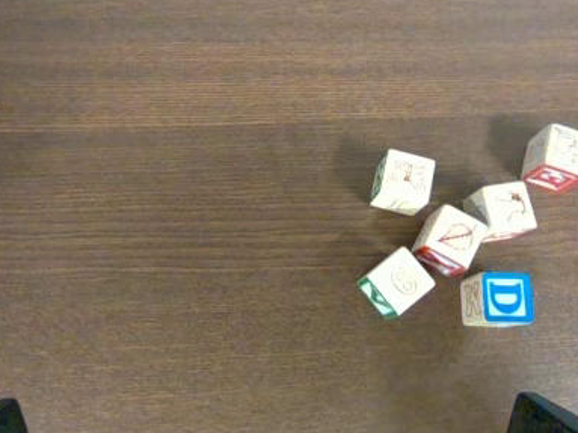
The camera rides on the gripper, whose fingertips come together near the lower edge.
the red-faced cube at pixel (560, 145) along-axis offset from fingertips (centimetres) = 24
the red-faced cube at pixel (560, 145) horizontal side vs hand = right
